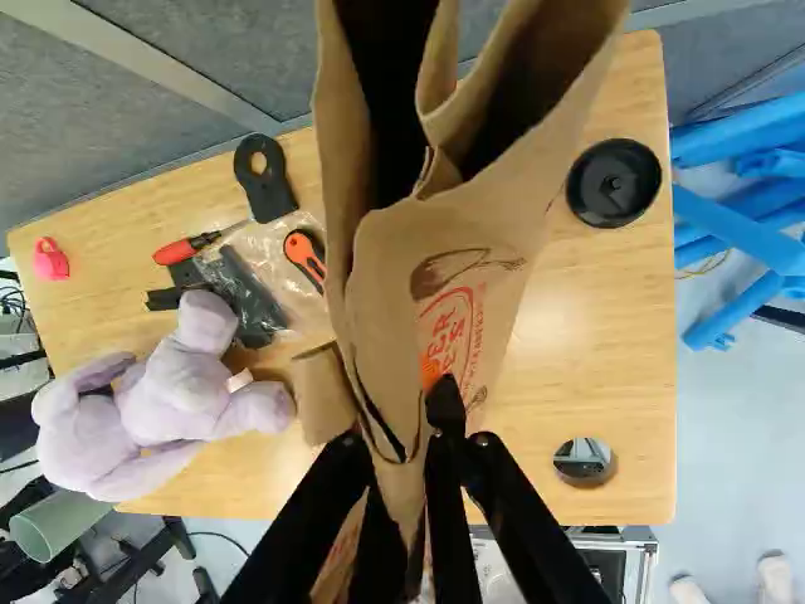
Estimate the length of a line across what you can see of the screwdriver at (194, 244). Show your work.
Real size ≈ 14.3 cm
Edges: (155, 260), (244, 225)
Size in pixels = sqrt((244 - 155)^2 + (260 - 225)^2) = 96 px
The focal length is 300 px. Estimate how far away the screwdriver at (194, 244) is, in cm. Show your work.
Distance = focal length * real size / size in pixels = 300 * 14.3 / 96 = 44.7 cm
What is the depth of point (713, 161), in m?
0.784
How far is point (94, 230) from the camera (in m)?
0.474
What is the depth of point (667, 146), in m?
0.309
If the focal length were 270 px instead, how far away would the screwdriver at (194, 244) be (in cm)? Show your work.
Distance = focal length * real size / size in pixels = 270 * 14.3 / 96 = 40.2 cm
